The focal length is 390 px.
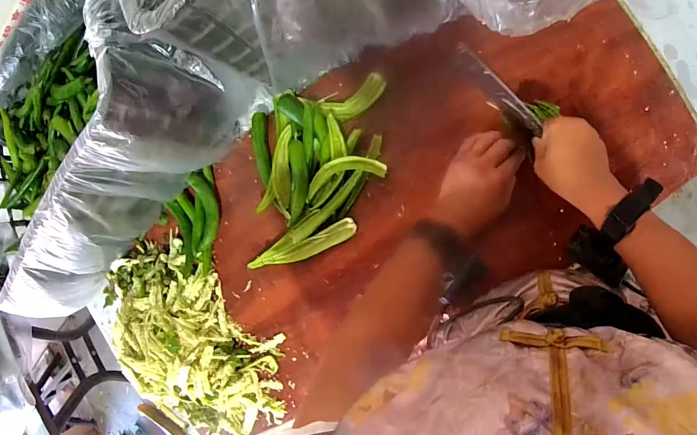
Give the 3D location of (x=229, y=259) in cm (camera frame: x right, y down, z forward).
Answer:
(-17.8, 5.9, 54.9)

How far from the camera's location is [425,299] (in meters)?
0.38

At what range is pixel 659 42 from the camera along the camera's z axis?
0.38m

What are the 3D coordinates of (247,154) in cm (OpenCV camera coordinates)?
(-14.7, -8.8, 53.4)

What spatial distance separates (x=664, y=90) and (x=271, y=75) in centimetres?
52.0

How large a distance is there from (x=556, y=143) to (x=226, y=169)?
43.1cm

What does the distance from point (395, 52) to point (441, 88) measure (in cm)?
8.1

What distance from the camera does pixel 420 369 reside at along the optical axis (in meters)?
0.25

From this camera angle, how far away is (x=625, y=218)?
28.9 cm

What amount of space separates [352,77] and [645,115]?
400 millimetres

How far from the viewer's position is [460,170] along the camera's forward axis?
16.72 inches

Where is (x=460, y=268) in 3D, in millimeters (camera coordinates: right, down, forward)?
(126, 58, 423)

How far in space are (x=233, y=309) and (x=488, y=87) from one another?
0.47m

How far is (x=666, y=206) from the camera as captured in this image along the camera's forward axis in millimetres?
913

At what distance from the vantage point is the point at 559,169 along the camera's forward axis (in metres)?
0.32

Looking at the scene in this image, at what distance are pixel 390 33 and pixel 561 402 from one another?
42.2cm

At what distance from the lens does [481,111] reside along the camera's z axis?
1.458 ft

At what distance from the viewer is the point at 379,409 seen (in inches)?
9.03
